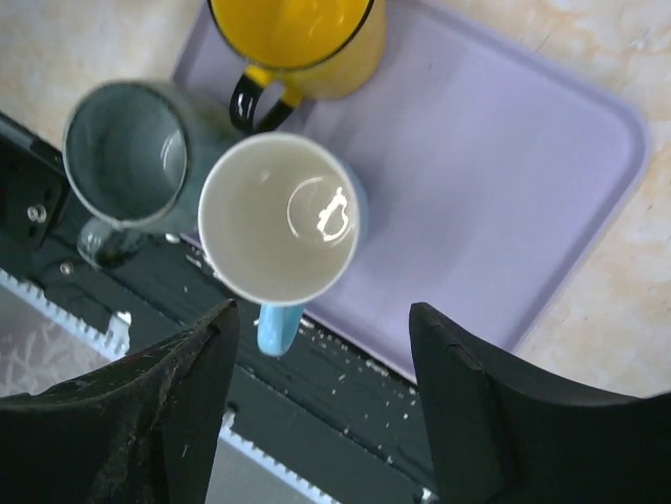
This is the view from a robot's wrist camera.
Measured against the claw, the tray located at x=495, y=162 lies right.
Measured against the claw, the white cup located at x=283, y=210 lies left.
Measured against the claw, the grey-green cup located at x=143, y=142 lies left.
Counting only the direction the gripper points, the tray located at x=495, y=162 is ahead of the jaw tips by 14 cm.
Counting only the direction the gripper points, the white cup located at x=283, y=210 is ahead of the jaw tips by 13 cm.
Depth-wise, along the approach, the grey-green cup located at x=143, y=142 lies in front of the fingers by 16 cm.
